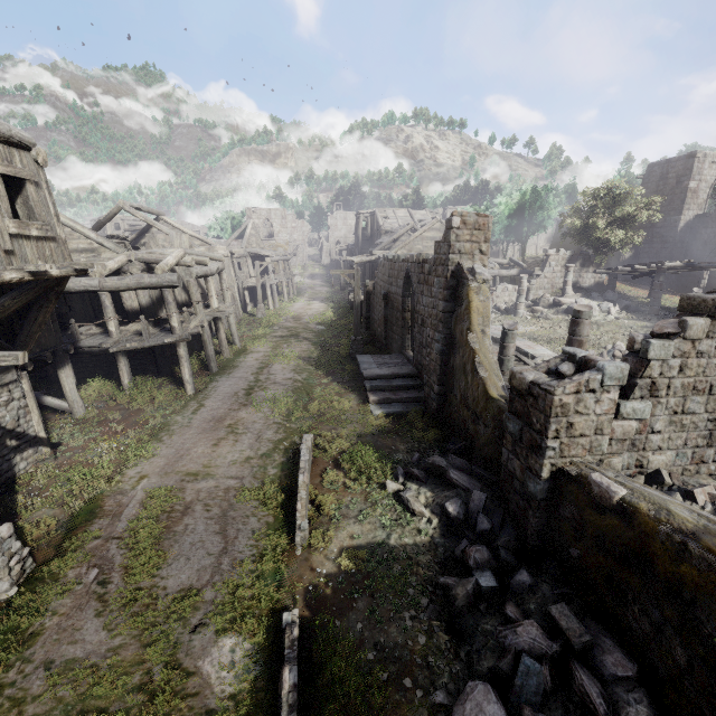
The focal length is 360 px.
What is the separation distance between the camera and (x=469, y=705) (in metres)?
5.12

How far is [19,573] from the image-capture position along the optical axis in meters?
7.06

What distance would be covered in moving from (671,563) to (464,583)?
3271 mm

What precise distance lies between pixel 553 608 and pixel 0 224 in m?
12.8

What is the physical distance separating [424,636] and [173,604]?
179 inches

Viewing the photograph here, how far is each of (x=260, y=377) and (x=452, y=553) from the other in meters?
11.3

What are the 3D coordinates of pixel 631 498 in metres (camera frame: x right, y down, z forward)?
(4.18, 2.14, 5.47)

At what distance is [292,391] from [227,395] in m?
2.56

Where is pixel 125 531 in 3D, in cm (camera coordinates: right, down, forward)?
(-518, 388, 799)

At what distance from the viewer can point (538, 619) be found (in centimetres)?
597

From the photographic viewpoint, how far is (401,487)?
31.2 ft

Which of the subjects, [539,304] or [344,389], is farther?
[539,304]

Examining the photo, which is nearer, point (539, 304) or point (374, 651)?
point (374, 651)

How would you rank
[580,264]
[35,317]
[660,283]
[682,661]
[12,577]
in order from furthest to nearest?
1. [580,264]
2. [660,283]
3. [35,317]
4. [12,577]
5. [682,661]

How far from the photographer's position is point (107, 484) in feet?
31.3

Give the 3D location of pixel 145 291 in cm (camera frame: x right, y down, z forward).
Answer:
(-950, -298, 1605)

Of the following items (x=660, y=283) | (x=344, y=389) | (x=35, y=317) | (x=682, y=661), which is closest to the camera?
(x=682, y=661)

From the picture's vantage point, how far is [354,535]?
809cm

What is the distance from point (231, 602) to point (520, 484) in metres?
6.10

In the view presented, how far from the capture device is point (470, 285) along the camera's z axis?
1037cm

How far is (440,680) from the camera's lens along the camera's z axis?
18.6 ft

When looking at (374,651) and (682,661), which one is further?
(374,651)

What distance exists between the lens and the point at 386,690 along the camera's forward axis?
18.0 feet
